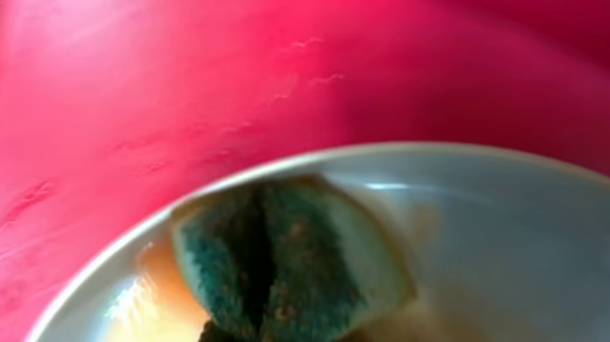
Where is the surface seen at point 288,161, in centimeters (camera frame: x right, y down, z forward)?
(-0.4, -0.2, 9.5)

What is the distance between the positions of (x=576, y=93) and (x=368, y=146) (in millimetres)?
48

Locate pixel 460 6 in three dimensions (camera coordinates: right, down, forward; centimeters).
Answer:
(3.3, -3.5, 9.0)

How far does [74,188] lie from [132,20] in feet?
0.136

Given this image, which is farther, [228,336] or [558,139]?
[558,139]

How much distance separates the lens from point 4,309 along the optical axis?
0.098 m

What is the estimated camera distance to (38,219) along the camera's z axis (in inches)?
3.70

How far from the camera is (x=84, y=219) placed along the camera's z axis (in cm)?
9.5

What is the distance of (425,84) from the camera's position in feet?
0.310

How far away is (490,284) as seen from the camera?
104 mm

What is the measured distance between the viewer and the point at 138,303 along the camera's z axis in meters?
0.099

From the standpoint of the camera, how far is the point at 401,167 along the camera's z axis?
95 millimetres

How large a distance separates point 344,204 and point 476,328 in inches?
1.91

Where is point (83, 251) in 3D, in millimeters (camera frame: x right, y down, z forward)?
(-55, 20, 97)

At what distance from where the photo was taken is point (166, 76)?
89mm

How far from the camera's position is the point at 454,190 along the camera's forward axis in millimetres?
98

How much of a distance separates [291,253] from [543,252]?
2.44 inches

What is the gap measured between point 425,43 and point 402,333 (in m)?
0.071

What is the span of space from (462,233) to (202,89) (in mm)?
69

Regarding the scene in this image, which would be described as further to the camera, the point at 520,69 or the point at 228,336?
the point at 520,69

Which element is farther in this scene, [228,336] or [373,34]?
[373,34]
